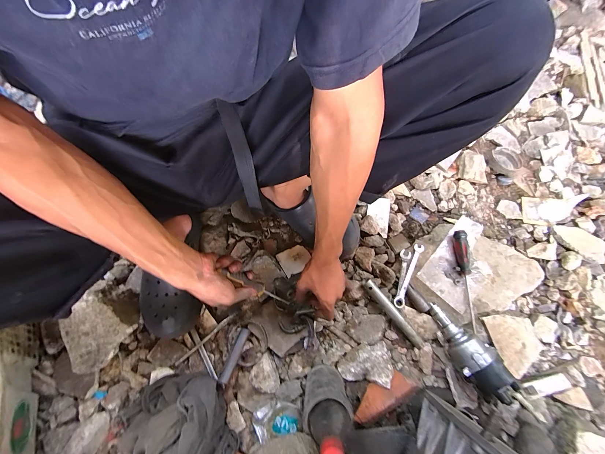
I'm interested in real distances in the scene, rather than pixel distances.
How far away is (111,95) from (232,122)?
0.431ft

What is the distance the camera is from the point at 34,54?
181 millimetres

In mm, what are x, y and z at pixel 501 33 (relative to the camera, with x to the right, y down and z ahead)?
(162, -158, 210)

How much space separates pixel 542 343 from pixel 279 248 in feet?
1.99

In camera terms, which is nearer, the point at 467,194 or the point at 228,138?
the point at 228,138

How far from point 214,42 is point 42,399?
700 millimetres

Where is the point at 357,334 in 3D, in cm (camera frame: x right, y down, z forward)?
(11.7, 22.7, 54.1)

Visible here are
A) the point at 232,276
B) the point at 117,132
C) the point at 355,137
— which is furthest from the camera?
the point at 232,276

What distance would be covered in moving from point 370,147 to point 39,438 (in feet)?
2.46

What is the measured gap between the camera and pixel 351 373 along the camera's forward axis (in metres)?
0.51

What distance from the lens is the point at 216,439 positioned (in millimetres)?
464

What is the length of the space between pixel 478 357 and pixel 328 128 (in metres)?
0.50

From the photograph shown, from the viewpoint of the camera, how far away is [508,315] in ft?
1.78

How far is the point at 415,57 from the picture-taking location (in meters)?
0.24

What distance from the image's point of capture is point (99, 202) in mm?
298

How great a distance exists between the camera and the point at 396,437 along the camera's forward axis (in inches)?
16.69

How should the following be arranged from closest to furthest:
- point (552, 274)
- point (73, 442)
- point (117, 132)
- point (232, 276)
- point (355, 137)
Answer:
point (355, 137) → point (117, 132) → point (232, 276) → point (73, 442) → point (552, 274)

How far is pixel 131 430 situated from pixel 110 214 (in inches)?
15.95

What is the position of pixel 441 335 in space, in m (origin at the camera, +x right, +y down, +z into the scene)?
(0.291, 0.227, 0.540)

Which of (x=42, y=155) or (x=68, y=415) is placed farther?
(x=68, y=415)

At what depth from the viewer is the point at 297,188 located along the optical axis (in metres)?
0.50

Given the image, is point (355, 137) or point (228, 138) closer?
point (355, 137)

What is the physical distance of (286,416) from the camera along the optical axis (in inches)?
18.87
